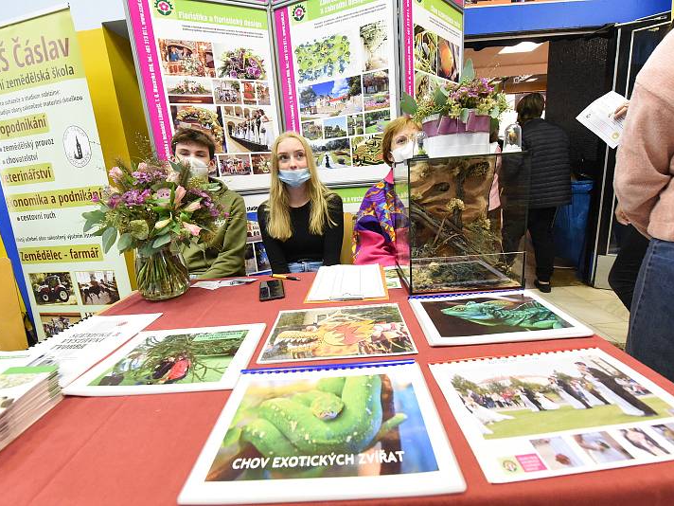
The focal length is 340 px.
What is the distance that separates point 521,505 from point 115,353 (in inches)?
34.7

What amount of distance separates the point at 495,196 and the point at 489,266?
0.22 metres

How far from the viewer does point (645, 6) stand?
296cm

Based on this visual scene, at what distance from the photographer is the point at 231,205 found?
211cm

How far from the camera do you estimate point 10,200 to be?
8.19ft

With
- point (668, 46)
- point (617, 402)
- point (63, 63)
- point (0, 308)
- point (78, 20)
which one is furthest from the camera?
point (78, 20)

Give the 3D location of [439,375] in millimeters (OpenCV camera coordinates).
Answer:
(194, 231, 645)

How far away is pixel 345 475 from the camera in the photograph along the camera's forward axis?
1.48ft

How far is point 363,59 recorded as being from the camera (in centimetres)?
225

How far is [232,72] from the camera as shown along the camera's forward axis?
2.37 metres

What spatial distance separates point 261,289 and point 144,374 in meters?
0.51

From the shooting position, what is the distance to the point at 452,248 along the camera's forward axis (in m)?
1.10

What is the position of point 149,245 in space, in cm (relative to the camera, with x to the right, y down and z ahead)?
(-63, -2, 116)

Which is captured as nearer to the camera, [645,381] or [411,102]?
[645,381]

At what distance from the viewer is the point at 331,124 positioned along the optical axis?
2413mm

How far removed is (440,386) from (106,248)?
3.58 ft

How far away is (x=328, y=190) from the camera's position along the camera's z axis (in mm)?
2138

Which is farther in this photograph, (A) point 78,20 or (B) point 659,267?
(A) point 78,20

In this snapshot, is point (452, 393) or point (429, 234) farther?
point (429, 234)

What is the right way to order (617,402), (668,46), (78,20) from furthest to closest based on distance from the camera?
(78,20), (668,46), (617,402)

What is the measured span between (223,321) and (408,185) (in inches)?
27.0

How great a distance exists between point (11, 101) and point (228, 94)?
4.67 ft

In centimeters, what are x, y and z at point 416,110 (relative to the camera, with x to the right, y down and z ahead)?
(25, -45, 108)
